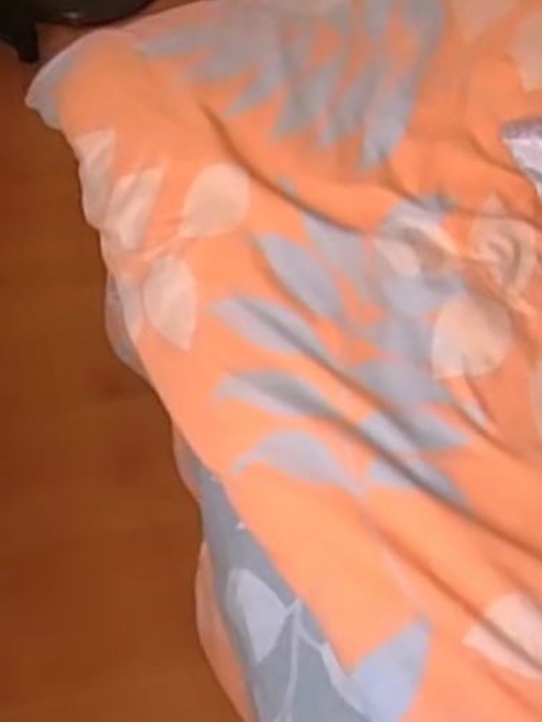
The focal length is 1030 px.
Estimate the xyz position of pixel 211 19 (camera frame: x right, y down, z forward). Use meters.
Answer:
(-0.063, -0.363, 1.092)

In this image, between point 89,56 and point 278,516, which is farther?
point 89,56

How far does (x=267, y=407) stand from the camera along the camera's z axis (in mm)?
882

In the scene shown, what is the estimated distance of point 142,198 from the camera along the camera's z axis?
993 millimetres

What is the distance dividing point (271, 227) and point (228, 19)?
0.960 ft

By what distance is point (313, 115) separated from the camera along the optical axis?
999 mm

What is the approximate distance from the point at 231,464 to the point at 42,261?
1000 mm

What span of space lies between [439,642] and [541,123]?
1.573 feet

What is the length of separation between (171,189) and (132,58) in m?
0.173

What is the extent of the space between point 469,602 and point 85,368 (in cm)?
119.2

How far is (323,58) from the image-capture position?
104.2 cm

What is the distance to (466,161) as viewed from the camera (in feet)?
3.193

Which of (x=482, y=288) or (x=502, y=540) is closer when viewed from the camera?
(x=502, y=540)

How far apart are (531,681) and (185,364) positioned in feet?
1.273

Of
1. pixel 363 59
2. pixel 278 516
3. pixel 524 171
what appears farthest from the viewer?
pixel 363 59

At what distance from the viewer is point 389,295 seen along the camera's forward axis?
91.4cm

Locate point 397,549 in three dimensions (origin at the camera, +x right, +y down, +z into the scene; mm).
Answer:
(99, 147, 808)

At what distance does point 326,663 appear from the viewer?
0.853 metres

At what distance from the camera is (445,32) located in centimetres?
105.8

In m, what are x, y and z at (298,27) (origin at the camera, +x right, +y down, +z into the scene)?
(0.029, -0.347, 1.071)

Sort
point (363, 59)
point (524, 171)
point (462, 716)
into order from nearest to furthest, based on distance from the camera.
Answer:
point (462, 716) → point (524, 171) → point (363, 59)

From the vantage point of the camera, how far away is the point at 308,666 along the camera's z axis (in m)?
0.861

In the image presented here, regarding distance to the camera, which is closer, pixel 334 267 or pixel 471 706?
pixel 471 706
